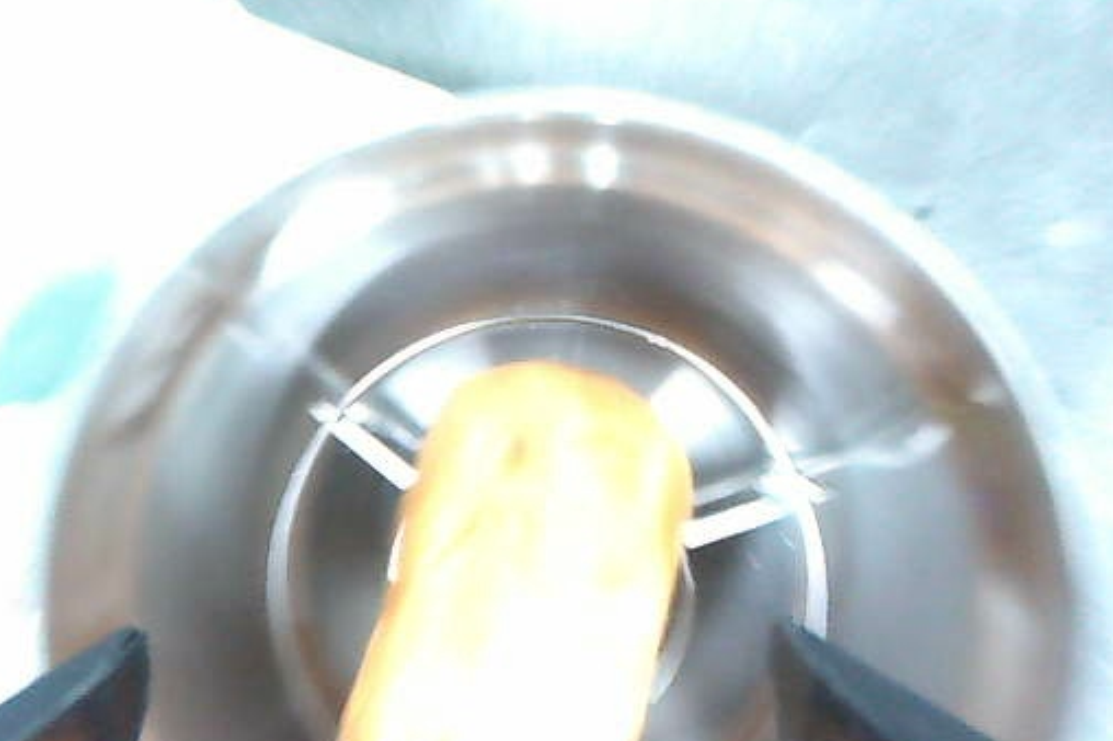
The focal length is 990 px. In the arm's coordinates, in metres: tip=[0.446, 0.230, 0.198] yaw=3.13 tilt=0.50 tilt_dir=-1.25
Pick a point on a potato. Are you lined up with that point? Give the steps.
Potato: at (509, 632)
Going straight down, the gripper lands at: (494, 632)
Error right in the image ≈ 0.002 m
Error up in the image ≈ 0.000 m
Image right, in the arm's axes = (cos(yaw), sin(yaw)) = (cos(3.13), sin(3.13)) = (-1.000, 0.012)
Image up, in the arm's axes = (-sin(yaw), cos(yaw)) = (-0.012, -1.000)
Move = error right × image right + error up × image up = 0.002 × (-1.000, 0.012) + 0.000 × (-0.012, -1.000) = (-0.002, 0.000) m
New position = tip + move = (0.446, 0.230) + (-0.002, 0.000) = (0.444, 0.230) m
Length of the move = √((-0.002)² + 0.000²) = 0.002 m
Lined up (within 0.02 m)? 0.002 < 0.02, so yes
